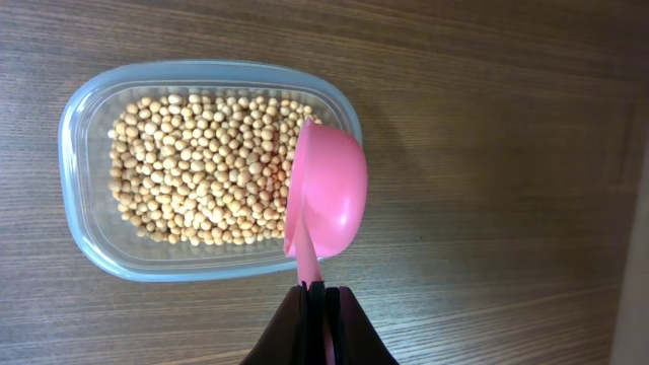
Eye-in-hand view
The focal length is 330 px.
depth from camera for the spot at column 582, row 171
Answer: 36.2cm.
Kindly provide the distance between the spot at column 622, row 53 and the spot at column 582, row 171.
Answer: 13.2cm.
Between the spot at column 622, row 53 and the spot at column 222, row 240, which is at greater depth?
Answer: The spot at column 622, row 53.
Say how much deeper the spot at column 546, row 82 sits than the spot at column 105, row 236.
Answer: 15.4cm.
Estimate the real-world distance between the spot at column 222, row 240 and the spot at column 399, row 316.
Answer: 20.1cm.
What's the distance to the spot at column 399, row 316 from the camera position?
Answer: 32.1cm.
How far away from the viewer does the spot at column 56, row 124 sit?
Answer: 21.6cm.
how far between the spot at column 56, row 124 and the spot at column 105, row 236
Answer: 10.0cm.
